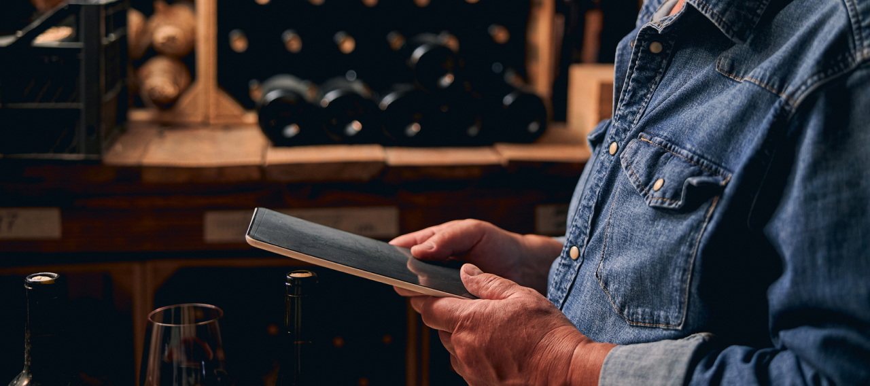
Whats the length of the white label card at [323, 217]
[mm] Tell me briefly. My estimate is 248 mm.
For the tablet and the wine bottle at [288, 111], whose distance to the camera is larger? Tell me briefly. The wine bottle, I'd say.
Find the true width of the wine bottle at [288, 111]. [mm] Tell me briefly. Just about 88 mm.
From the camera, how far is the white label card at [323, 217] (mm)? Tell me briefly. 1193 mm or so.
